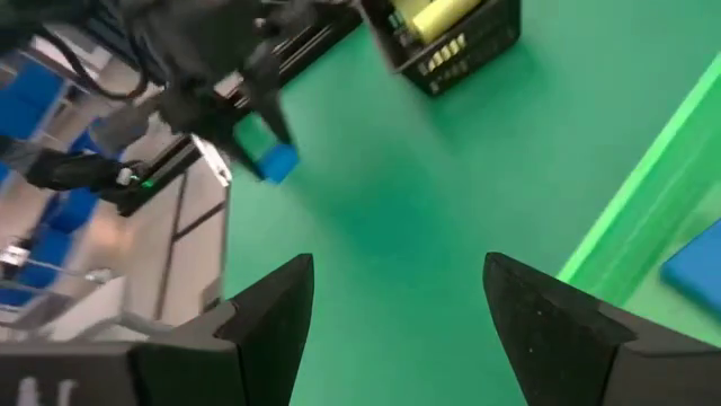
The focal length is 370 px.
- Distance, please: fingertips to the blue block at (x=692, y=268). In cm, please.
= 13.9
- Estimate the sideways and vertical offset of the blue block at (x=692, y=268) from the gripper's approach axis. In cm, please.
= right: 13.1 and down: 2.4
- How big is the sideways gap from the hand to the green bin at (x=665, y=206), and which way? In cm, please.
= right: 11.9
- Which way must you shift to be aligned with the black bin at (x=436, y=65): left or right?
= right
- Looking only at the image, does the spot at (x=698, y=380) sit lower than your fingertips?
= yes
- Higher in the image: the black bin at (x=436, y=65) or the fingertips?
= the black bin at (x=436, y=65)
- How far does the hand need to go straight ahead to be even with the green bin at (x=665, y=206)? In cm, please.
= 4.9
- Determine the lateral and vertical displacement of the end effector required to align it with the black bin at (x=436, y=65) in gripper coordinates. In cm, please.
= right: 4.6 and up: 5.7
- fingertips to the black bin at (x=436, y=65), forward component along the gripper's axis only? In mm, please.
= 202
